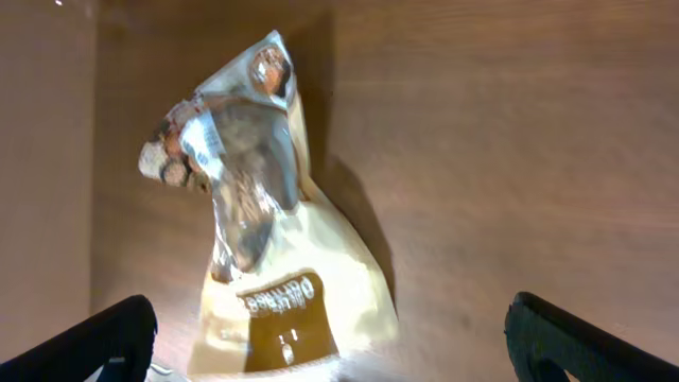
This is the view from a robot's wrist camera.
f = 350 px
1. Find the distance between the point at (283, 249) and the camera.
232 mm
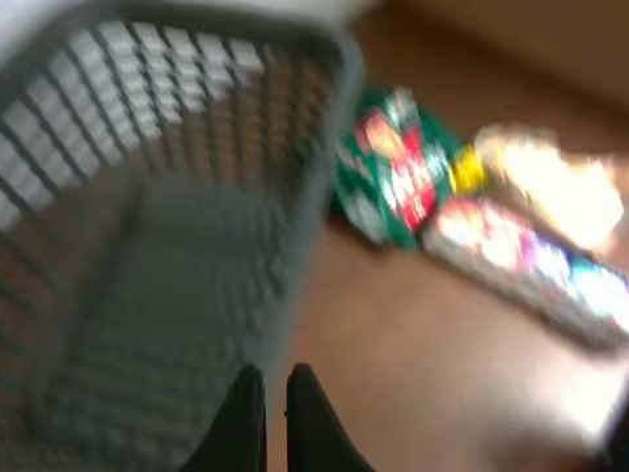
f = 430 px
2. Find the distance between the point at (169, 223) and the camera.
565 mm
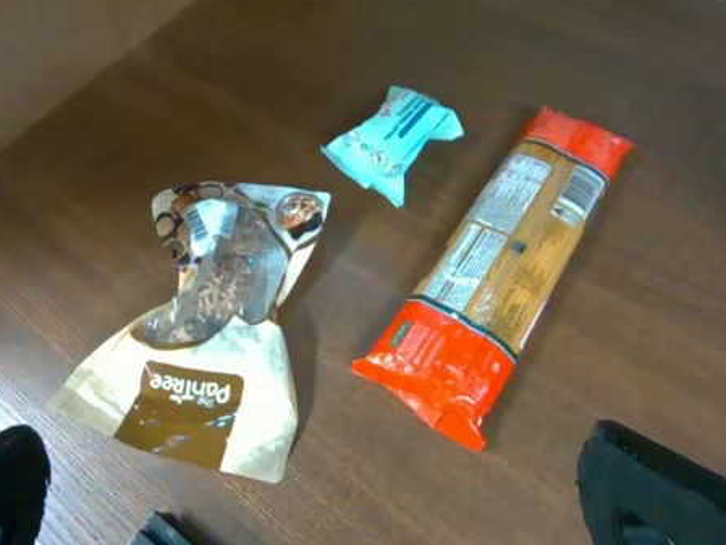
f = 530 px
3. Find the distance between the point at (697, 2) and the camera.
596 mm
